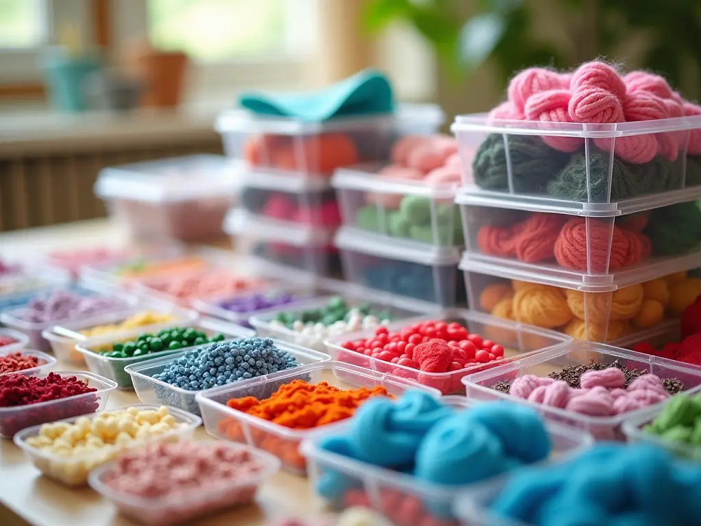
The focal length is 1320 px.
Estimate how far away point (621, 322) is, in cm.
108.5
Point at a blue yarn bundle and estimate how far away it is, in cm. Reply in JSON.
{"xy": [436, 441], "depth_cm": 81.8}
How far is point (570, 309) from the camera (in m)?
1.080
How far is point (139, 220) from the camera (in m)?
1.602
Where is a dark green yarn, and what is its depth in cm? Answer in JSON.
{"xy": [619, 179], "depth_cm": 103.8}
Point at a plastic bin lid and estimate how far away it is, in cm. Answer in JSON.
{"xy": [168, 180], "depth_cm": 159.7}
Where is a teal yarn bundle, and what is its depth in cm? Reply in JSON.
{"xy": [521, 162], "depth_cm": 107.3}
